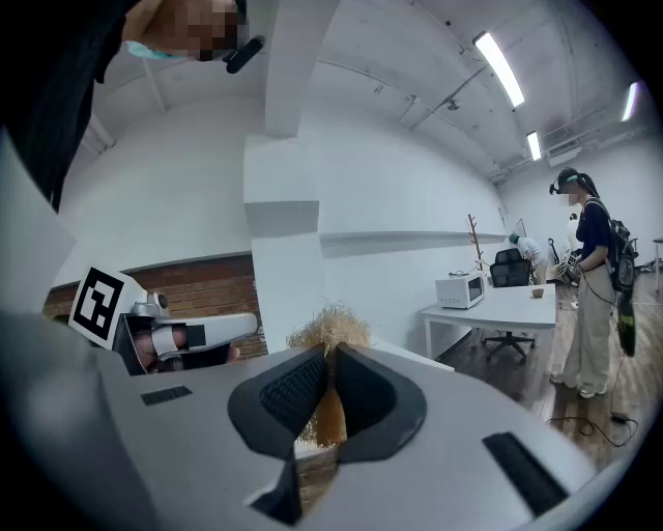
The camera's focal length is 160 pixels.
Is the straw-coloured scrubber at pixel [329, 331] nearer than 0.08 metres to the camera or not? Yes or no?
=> no
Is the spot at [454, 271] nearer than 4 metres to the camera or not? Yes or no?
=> yes
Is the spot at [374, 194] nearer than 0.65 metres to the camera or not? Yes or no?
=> no
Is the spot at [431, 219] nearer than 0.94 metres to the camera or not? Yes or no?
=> no
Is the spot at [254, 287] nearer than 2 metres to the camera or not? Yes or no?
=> yes
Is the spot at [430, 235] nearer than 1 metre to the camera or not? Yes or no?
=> no
